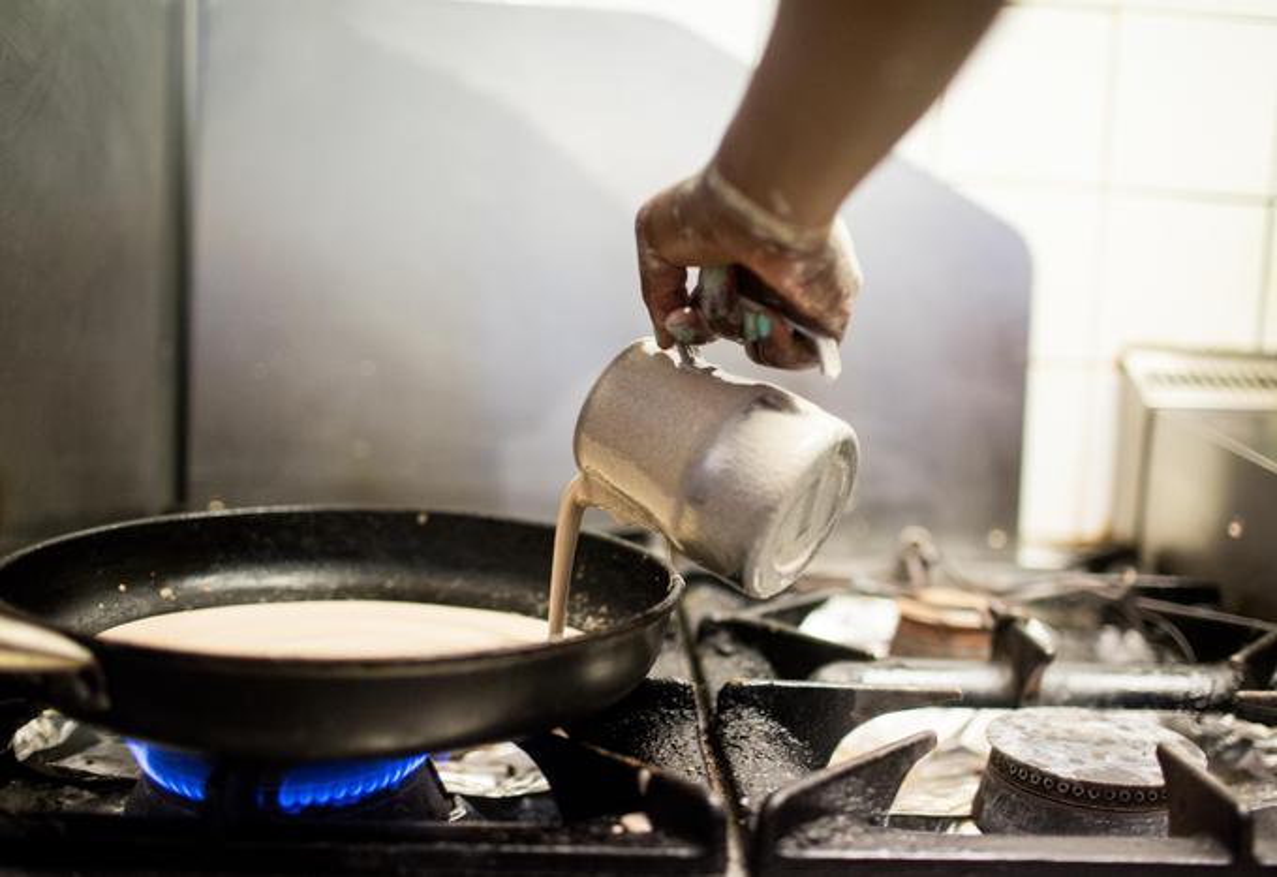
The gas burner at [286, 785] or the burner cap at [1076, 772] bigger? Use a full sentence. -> For the gas burner at [286, 785] versus the burner cap at [1076, 772], the larger object is the gas burner.
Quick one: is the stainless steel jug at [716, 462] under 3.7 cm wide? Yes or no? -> no
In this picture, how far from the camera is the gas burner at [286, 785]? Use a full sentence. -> The gas burner at [286, 785] sits 67.6 cm from the camera.
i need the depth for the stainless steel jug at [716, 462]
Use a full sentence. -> The z-distance from the camera to the stainless steel jug at [716, 462] is 65.9 cm.
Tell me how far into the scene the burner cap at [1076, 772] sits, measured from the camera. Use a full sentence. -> The burner cap at [1076, 772] has a depth from the camera of 72.0 cm.
